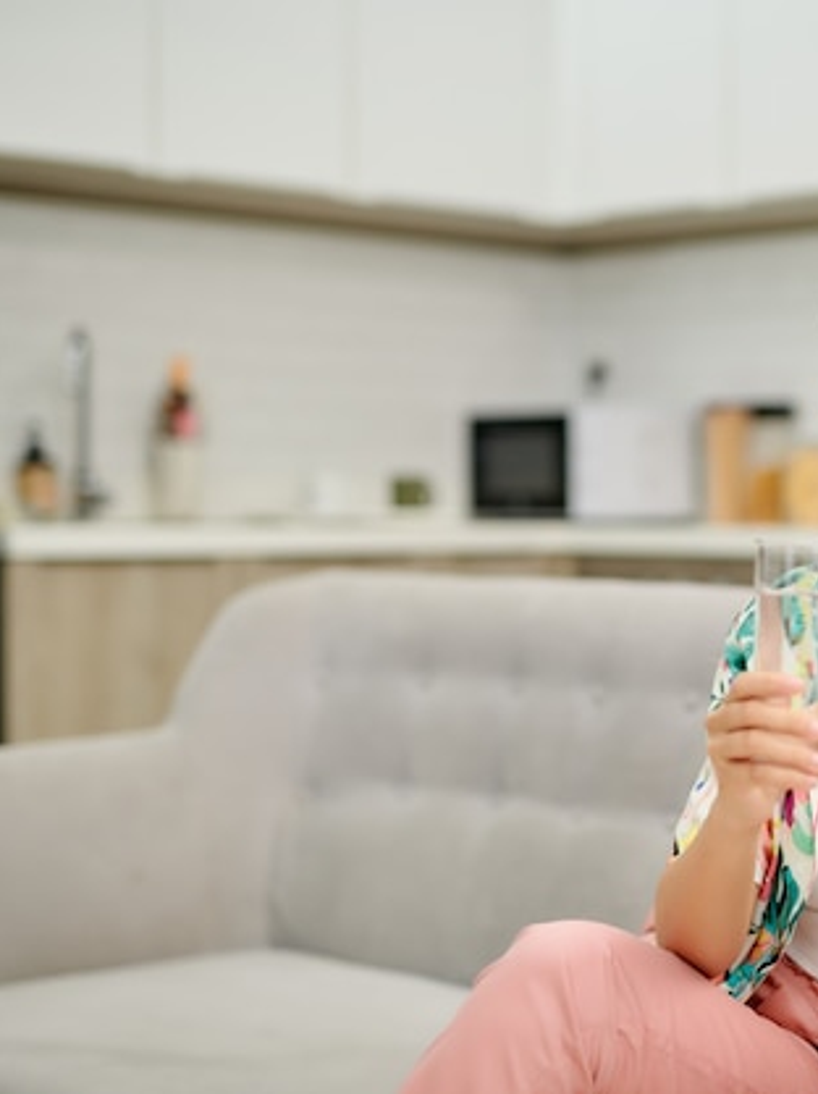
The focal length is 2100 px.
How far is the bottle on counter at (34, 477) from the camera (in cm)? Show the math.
Endpoints: (32, 422), (40, 518)
Real size ≈ 21.7 cm
Apparent size = √((40 − 32)² + (518 − 422)²) = 96 px
Distance from the camera = focal length × real size / apparent size = 2100 × 21.7 / 96 = 474.7 cm
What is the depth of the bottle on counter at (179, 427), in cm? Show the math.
Endpoints: (176, 358), (176, 518)
Real size ≈ 38.6 cm
Apparent size = 518 − 358 = 160 px
Distance from the camera = focal length × real size / apparent size = 2100 × 38.6 / 160 = 506.6 cm
